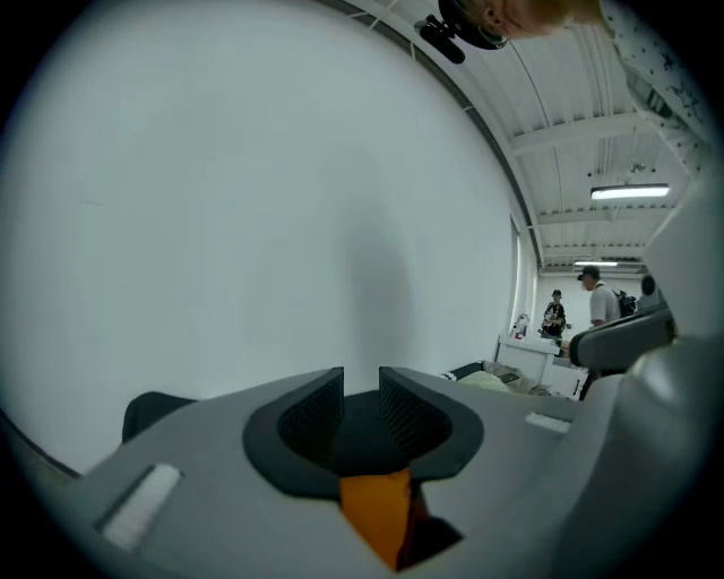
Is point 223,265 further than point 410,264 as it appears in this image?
No

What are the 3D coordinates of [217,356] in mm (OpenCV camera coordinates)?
(-287, 136, 265)

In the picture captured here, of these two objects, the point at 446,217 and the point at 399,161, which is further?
the point at 446,217

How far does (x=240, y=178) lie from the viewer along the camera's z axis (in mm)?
274

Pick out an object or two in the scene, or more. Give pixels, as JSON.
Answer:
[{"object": "orange cushion", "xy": [380, 513]}]

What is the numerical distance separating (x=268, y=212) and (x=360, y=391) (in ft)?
1.693

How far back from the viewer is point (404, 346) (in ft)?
1.786

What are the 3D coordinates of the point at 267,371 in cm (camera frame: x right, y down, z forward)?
(-20.5, 18.0, 32.0)

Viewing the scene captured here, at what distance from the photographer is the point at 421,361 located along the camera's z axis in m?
0.599

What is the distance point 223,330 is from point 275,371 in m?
0.139

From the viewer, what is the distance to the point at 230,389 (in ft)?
0.897

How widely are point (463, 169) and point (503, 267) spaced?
2.874ft

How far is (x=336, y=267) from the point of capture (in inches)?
15.98

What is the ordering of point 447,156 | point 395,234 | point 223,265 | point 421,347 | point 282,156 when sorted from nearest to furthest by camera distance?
point 223,265, point 282,156, point 395,234, point 421,347, point 447,156

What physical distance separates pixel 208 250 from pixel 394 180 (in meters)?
0.547

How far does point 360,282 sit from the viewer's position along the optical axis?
44.4 cm

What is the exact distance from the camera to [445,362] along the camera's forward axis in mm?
695

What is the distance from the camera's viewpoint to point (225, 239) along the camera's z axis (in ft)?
0.891
